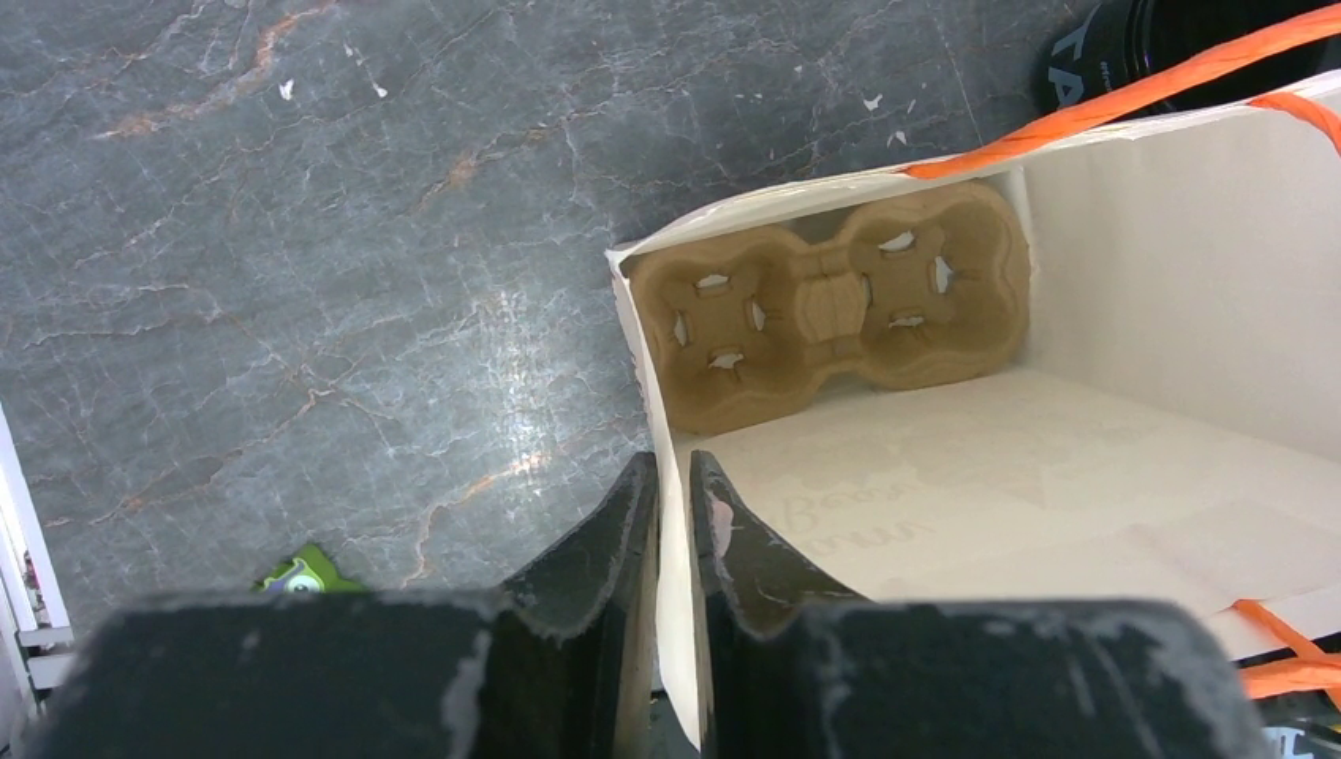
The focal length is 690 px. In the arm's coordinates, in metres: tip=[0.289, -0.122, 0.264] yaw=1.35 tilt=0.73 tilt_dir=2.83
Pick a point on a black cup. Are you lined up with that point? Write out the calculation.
Black cup: pixel (1137, 35)
Spot straight below the gripper: (640, 345)
Error right in the image ≈ 0.213 m
Error up in the image ≈ 0.142 m
Image right, in the arm's axes = (cos(yaw), sin(yaw)) = (cos(1.35), sin(1.35)) = (0.219, 0.976)
Image up, in the arm's axes = (-sin(yaw), cos(yaw)) = (-0.976, 0.219)
Move = error right · image right + error up · image up = 0.213 · (0.219, 0.976) + 0.142 · (-0.976, 0.219) = (-0.092, 0.239) m
Goal = tip + move = (0.289, -0.122) + (-0.092, 0.239) = (0.197, 0.117) m
Distance to move = √((-0.092)² + 0.239²) = 0.256 m
Lined up (within 0.02 m)? 0.256 ≥ 0.02, so no
